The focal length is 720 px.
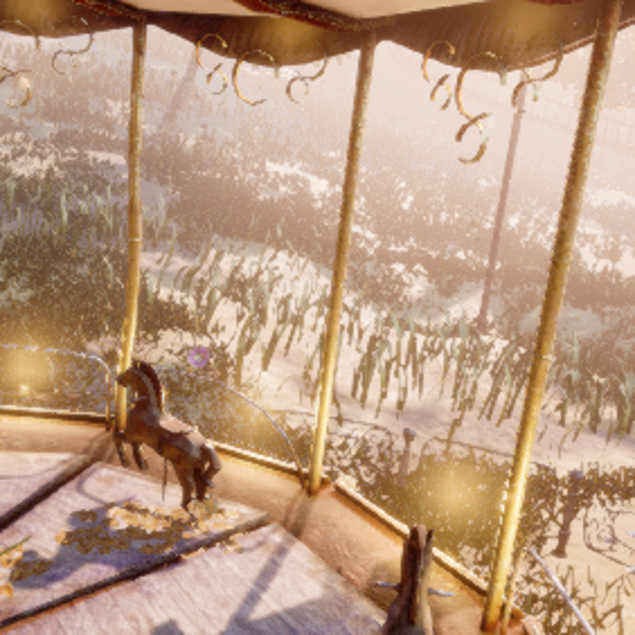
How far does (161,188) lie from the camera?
88.8ft

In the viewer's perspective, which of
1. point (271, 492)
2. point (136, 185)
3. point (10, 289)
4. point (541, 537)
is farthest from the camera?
point (10, 289)

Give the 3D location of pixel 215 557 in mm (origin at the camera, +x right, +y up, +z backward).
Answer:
(-658, -1595, -4718)

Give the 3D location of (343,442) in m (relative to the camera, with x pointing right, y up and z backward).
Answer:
(0.40, -1.80, -10.12)

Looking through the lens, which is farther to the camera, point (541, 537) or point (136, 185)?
point (541, 537)

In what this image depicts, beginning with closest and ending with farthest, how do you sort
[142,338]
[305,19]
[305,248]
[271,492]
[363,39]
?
[305,19], [363,39], [271,492], [142,338], [305,248]

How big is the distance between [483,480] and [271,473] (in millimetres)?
4872

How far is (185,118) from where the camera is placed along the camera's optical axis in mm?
40939

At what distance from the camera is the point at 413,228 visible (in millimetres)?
30449

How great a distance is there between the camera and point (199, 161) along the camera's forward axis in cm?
3234

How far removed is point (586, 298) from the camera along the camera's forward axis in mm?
21559

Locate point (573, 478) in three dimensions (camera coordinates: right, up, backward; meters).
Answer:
(2.86, -1.81, -7.71)

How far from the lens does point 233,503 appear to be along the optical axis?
544cm

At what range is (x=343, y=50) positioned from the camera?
17.3ft

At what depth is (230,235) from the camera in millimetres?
22397

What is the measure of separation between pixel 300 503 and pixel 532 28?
11.8 ft

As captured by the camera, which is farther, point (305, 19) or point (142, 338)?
point (142, 338)

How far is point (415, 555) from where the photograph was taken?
311cm

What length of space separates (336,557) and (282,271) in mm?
16914

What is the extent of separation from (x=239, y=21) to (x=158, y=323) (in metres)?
8.02

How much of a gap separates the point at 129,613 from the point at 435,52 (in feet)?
12.7

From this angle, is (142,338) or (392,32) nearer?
(392,32)

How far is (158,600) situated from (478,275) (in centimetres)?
2070
